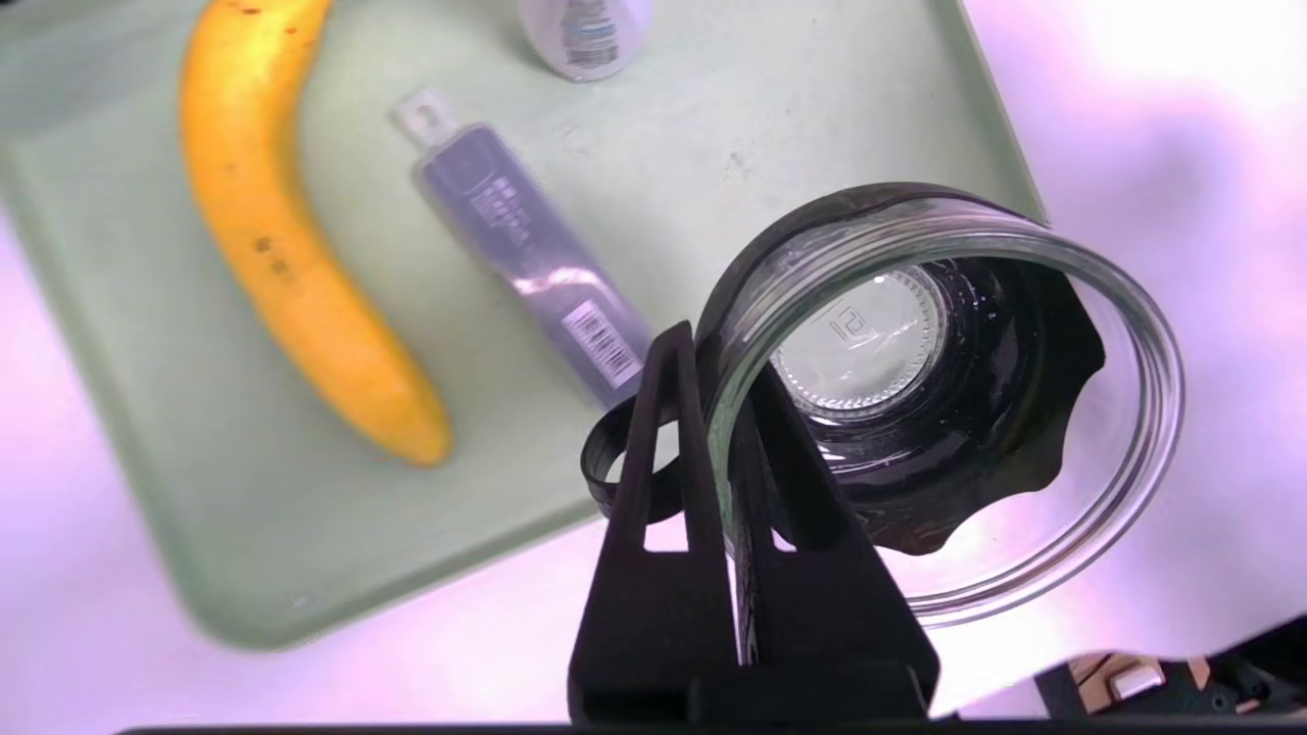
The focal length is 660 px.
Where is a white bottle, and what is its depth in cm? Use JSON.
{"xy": [583, 32], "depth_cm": 22.9}
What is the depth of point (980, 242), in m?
0.100
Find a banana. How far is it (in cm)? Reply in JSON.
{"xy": [251, 52], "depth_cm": 23.2}
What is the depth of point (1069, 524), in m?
0.126
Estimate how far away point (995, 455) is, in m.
0.134
